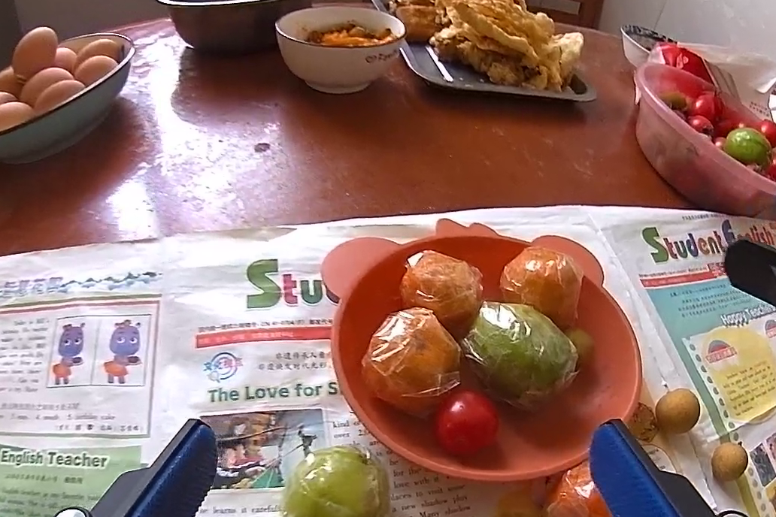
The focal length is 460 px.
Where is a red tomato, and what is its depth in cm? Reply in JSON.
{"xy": [466, 423], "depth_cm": 18.9}
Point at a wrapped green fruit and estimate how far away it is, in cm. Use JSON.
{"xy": [519, 355], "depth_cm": 19.7}
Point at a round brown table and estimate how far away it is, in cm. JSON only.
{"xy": [252, 152], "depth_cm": 31.9}
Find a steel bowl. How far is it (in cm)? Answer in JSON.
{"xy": [240, 2], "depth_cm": 34.2}
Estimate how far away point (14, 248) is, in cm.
23.7
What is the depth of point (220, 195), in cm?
28.8
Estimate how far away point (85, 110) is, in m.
0.281
